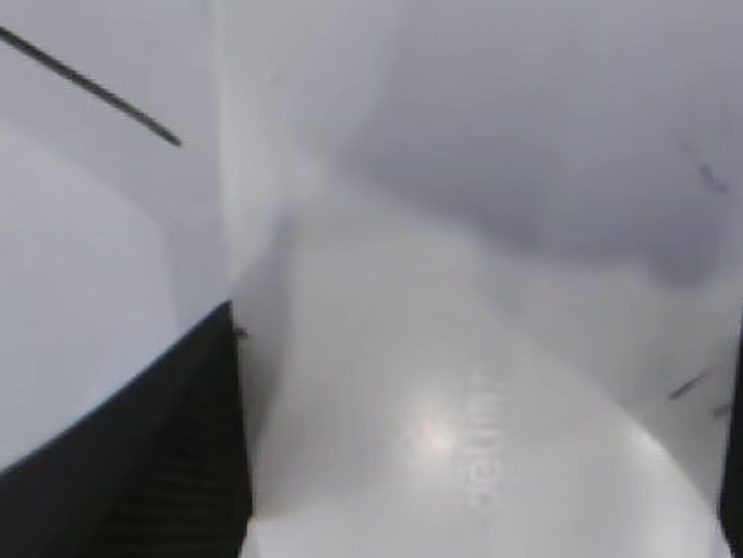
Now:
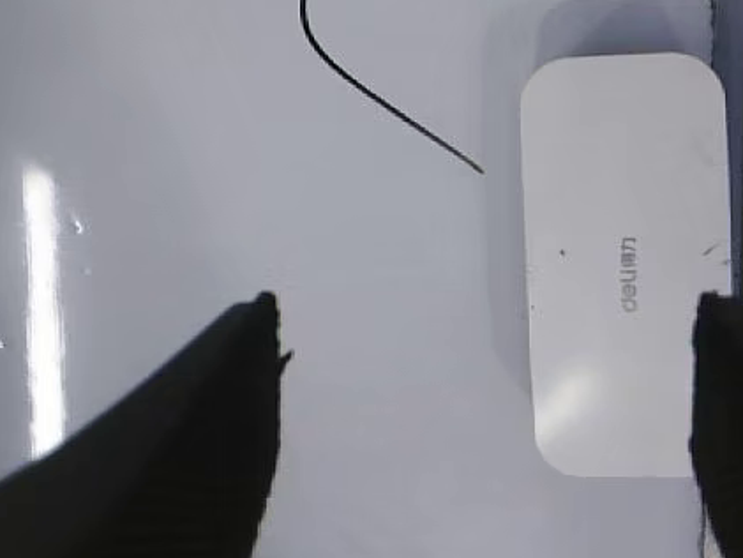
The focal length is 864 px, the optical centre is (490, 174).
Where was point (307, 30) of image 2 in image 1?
out of view
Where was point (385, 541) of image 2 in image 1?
out of view
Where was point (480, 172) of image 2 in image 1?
[176, 143]
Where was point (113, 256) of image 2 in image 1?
out of view
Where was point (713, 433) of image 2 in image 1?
on the gripper
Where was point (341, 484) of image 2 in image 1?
out of view
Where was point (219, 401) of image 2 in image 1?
on the gripper
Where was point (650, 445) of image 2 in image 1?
out of view
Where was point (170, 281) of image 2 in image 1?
out of view
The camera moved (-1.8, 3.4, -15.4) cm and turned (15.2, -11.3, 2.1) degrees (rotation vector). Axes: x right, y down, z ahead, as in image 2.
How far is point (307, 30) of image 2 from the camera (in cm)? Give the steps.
Match in image 1: out of view, so can't triangulate
Depth ≈ 29.6 cm
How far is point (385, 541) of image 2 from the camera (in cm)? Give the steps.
Match in image 1: out of view, so can't triangulate
Depth ≈ 31.7 cm
